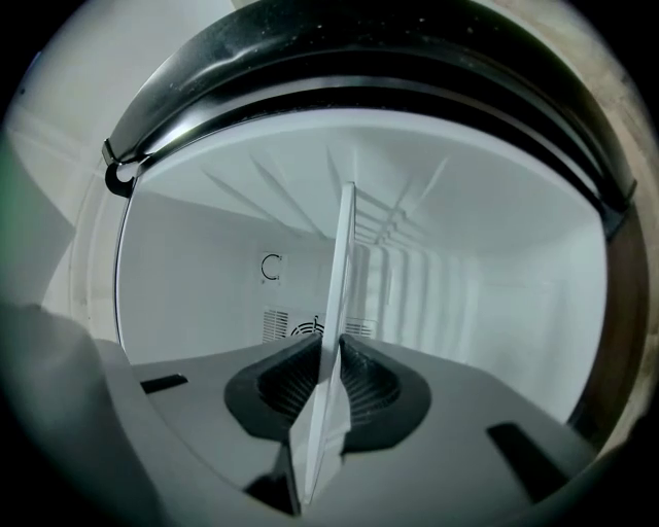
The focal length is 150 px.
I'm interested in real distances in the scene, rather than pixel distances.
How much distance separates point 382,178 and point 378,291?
0.183 m

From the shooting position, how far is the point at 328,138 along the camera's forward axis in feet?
0.222

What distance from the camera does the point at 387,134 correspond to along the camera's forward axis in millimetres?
60

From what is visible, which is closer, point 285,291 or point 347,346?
point 347,346

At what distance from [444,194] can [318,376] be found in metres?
0.160

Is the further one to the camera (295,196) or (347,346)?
(295,196)

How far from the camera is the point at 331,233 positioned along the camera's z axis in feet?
0.612

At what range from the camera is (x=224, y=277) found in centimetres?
22.1

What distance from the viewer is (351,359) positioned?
81 millimetres

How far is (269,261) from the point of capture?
10.42 inches

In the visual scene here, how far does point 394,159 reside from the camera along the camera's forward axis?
76 millimetres

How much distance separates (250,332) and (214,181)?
0.262 meters

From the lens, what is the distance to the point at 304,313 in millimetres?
246

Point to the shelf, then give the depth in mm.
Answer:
(343, 267), 94 mm

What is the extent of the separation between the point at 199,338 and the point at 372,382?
224 millimetres

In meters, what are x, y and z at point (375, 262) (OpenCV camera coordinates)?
(0.071, 0.006, 0.239)

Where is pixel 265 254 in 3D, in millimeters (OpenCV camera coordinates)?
(-117, -8, 266)

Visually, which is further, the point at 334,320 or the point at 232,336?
the point at 232,336
